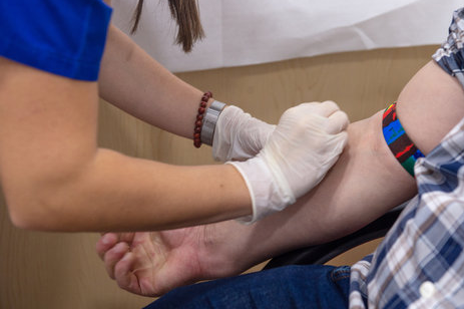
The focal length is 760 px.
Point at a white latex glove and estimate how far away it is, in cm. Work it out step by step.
Location: (294, 157)
Endpoints: (242, 220), (338, 107)
Size in the image = √((338 - 242)² + (220 - 107)²) = 148 px
Actual size ≈ 13.7 cm
Depth = focal length × actual size / size in the image = 760 × 13.7 / 148 = 70.4 cm
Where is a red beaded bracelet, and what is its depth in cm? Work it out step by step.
Location: (200, 119)
Endpoints: (195, 146), (205, 92)
Size in the image = √((205 - 195)² + (146 - 92)²) = 55 px
Actual size ≈ 5.9 cm
Depth = focal length × actual size / size in the image = 760 × 5.9 / 55 = 81.5 cm
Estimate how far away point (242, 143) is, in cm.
79.4
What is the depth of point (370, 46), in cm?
98.7
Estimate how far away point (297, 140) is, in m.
0.702
